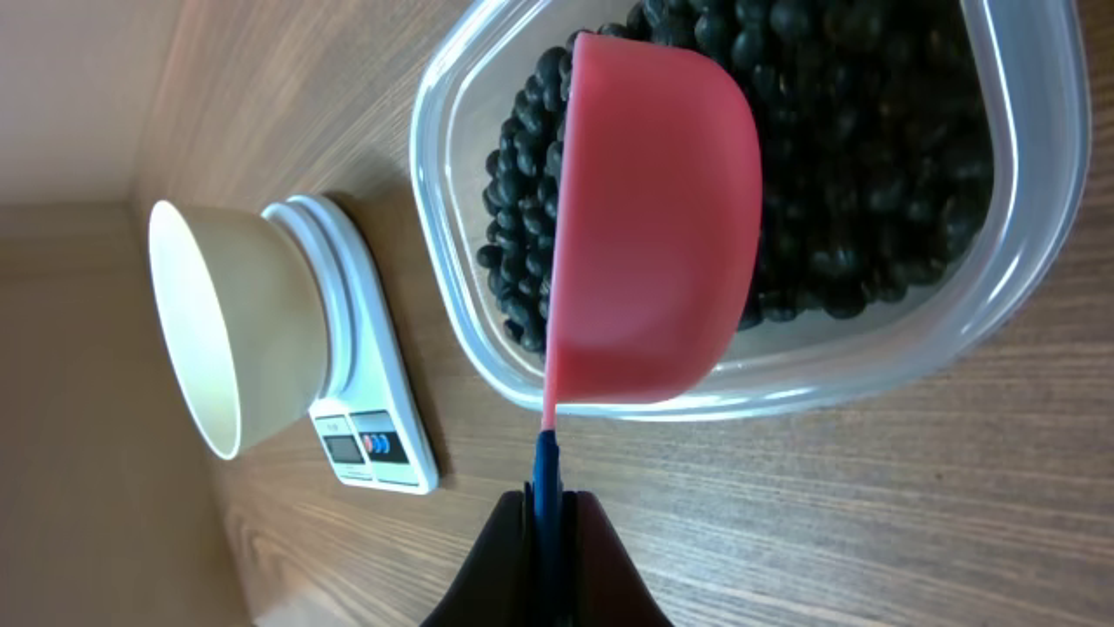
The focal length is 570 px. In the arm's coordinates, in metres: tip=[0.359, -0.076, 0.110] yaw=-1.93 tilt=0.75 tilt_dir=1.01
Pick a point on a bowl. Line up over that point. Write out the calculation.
Bowl: pixel (803, 364)
Where the gripper would land: (707, 412)
Offset right in the picture ≈ 0.020 m
Offset up in the picture ≈ 0.017 m
Picture right, in the arm's axes = (cos(yaw), sin(yaw)) = (cos(-1.93), sin(-1.93)) = (-0.352, -0.936)
Picture up, in the arm's axes = (-sin(yaw), cos(yaw)) = (0.936, -0.352)
Move = offset right × picture right + offset up × picture up = 0.020 × (-0.352, -0.936) + 0.017 × (0.936, -0.352) = (0.009, -0.025) m
New position = tip + move = (0.359, -0.076) + (0.009, -0.025) = (0.368, -0.101) m
Distance to move = √(0.009² + (-0.025)²) = 0.027 m
Lined up already (within 0.02 m)? 0.027 ≥ 0.02, so no
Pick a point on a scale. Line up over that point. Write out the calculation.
Scale: pixel (369, 429)
Where the gripper would land: (707, 412)
Offset right in the picture ≈ -0.276 m
Offset up in the picture ≈ -0.129 m
Picture right, in the arm's axes = (cos(yaw), sin(yaw)) = (cos(-1.93), sin(-1.93)) = (-0.352, -0.936)
Picture up, in the arm's axes = (-sin(yaw), cos(yaw)) = (0.936, -0.352)
Move = offset right × picture right + offset up × picture up = -0.276 × (-0.352, -0.936) + (-0.129) × (0.936, -0.352) = (-0.024, 0.304) m
New position = tip + move = (0.359, -0.076) + (-0.024, 0.304) = (0.335, 0.228) m
Distance to move = √((-0.024)² + 0.304²) = 0.305 m
Lined up already (within 0.02 m)? 0.305 ≥ 0.02, so no
